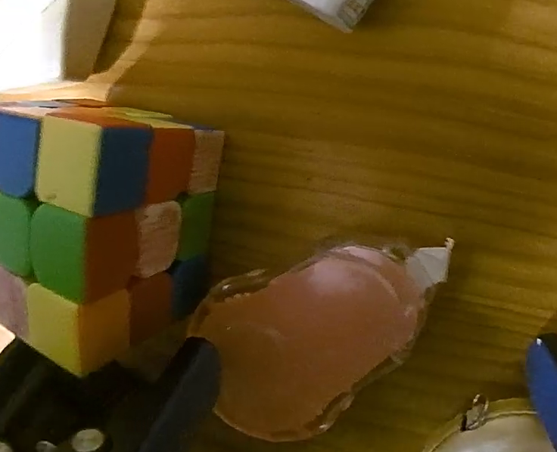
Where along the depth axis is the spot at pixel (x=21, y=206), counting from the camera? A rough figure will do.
Maybe 0.09 meters.
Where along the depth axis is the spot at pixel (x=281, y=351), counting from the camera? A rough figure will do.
Maybe 0.11 meters.
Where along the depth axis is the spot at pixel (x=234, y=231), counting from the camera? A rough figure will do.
Maybe 0.13 meters.
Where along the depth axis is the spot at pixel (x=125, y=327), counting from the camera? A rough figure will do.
Maybe 0.10 meters.
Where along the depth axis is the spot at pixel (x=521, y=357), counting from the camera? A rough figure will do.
Maybe 0.11 meters.
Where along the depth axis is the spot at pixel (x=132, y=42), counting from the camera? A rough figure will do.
Maybe 0.14 meters.
